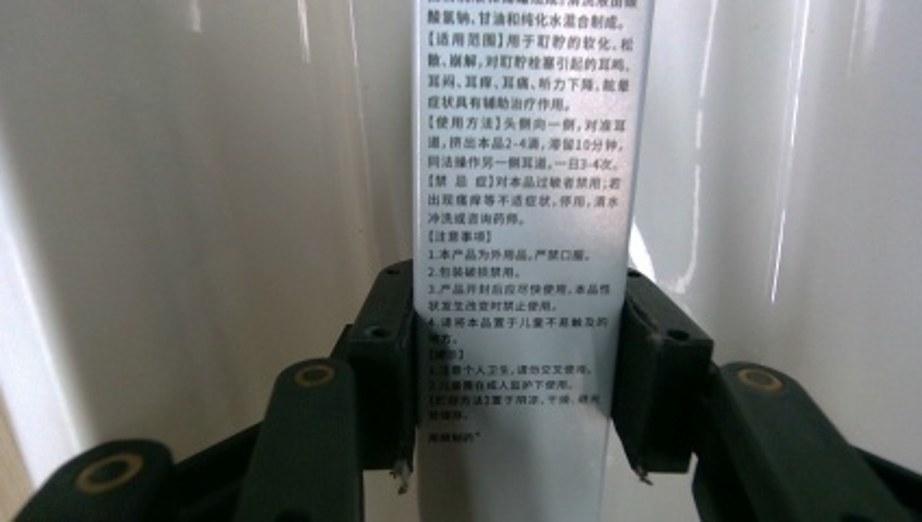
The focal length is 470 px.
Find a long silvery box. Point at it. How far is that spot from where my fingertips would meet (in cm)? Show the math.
Where the fingertips would meet: pixel (497, 297), depth ≈ 11.2 cm
Long silvery box: pixel (529, 70), depth ≈ 7.4 cm
Ahead = object depth - fingertip depth = 7.4 - 11.2 = -3.8 cm
Right of the fingertips ≈ 0.2 cm
Down from the fingertips ≈ -3.8 cm
Total distance = √(ahead² + right² + down²) = √((-3.8)² + 0.2² + (-3.8)²) = 5.4 cm
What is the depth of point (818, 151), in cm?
17.1
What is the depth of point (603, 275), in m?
0.081
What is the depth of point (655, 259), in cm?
18.0
